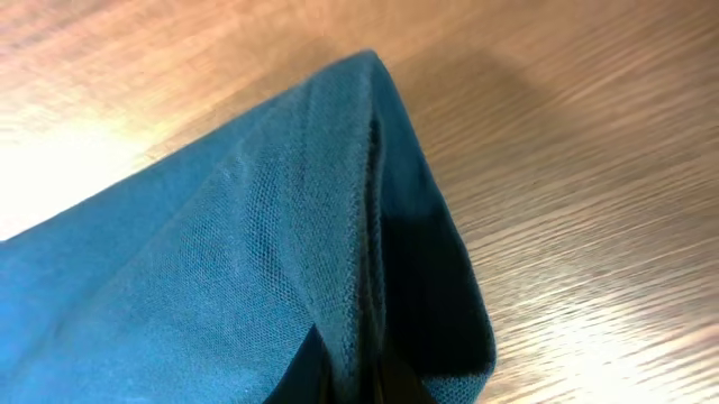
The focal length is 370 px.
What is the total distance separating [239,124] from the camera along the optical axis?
6.83 inches

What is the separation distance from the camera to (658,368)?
17.1 cm

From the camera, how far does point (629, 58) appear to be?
162 millimetres

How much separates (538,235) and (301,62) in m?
0.138

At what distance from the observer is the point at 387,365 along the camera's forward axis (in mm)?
67

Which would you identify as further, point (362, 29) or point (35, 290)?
point (35, 290)

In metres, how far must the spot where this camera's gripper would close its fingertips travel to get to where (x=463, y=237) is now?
0.095

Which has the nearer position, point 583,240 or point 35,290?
point 583,240

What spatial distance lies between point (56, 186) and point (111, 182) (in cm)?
3.1

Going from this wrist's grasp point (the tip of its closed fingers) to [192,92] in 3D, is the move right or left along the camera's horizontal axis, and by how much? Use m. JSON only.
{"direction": "left", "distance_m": 0.080}

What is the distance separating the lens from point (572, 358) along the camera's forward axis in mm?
174

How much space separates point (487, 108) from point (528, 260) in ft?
0.244

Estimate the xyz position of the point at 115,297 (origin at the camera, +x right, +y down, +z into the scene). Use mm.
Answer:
(-117, 47, 176)

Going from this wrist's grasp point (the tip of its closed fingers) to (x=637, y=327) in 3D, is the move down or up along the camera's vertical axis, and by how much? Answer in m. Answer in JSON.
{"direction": "down", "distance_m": 0.025}

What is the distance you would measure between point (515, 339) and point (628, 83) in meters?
0.129

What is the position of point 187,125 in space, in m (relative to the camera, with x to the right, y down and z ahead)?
(-0.083, -0.037, 0.179)

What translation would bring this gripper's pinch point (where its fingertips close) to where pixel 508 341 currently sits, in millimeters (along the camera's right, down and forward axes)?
(74, 33, 80)

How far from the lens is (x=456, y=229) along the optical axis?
0.173 metres

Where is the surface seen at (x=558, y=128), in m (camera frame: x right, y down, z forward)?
(0.093, -0.033, 0.166)

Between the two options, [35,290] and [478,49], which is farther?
[35,290]

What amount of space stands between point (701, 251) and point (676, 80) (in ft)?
0.259

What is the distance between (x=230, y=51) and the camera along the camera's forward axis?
0.573ft

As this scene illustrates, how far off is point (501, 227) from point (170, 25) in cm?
18.7

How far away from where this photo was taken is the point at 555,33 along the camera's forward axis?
0.164 m

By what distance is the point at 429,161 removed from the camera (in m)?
0.171
